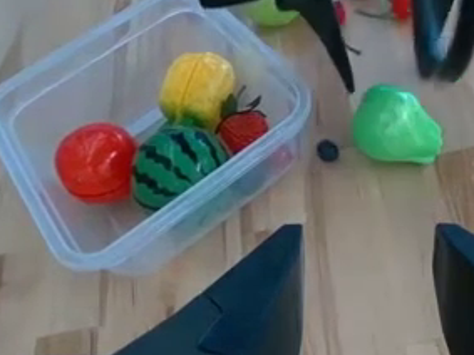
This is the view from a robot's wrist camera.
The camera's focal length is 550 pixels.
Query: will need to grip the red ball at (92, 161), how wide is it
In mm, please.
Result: ~48 mm
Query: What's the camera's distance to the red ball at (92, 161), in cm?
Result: ~34.2 cm
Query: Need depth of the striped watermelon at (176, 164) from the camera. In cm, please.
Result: ~33.3 cm
